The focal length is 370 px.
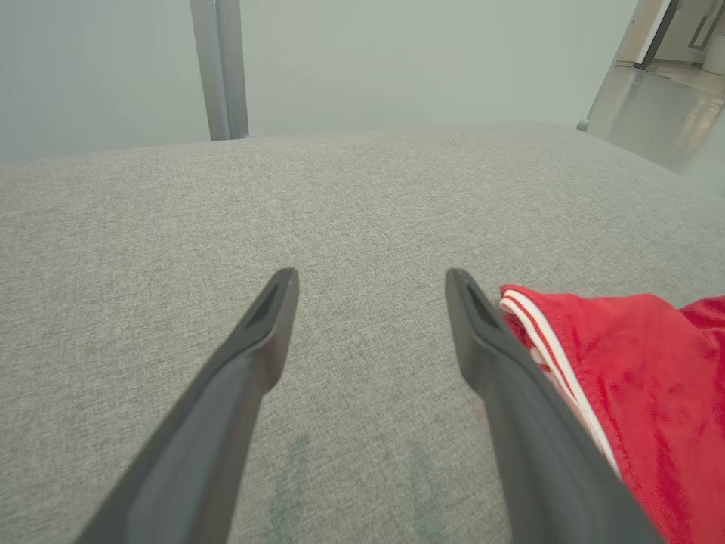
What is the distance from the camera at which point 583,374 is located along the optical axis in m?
0.180

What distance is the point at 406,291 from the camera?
21.6cm

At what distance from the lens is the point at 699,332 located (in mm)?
202

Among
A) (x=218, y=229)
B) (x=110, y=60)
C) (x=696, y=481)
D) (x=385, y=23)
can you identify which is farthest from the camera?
(x=385, y=23)

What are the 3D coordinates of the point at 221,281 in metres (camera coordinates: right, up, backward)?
(-0.078, -0.005, -0.204)

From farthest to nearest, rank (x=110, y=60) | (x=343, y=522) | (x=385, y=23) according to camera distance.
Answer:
(x=385, y=23)
(x=110, y=60)
(x=343, y=522)

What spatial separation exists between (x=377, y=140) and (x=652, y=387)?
1.087 ft

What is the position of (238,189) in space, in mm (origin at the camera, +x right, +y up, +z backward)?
(-95, 64, -280)

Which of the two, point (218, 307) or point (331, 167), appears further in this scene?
point (331, 167)

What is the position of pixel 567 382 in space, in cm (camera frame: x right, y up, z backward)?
(9.7, -5.2, -17.4)

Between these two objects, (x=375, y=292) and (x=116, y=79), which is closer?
(x=375, y=292)

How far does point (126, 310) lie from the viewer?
0.182 m

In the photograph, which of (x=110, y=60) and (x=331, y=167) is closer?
(x=331, y=167)

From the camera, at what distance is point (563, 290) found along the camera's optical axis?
23.8 cm

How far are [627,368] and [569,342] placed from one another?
3.1cm

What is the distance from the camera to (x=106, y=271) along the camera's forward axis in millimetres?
199

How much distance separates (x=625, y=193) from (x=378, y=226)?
0.949 ft

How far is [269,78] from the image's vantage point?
0.636 m

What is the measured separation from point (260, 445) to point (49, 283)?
0.146m

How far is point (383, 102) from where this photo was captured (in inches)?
30.05

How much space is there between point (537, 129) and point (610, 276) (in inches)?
14.22

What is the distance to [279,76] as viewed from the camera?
2.113 ft

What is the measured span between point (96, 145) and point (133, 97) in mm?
99
